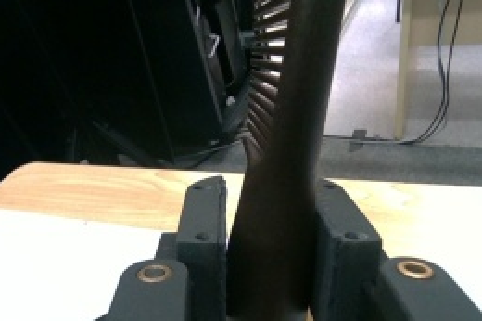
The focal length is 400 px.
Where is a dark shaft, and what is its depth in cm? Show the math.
Location: (273, 234)
Endpoints: (236, 215), (313, 224)
Size in pixels = sqrt((313 - 236)^2 + (224 - 215)^2) = 78 px
Real size ≈ 1.7 cm
Distance = focal length * real size / size in pixels = 400 * 1.7 / 78 = 8.7 cm
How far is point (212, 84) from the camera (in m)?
1.37
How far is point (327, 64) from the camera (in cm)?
7.7
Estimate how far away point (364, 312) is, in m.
0.08
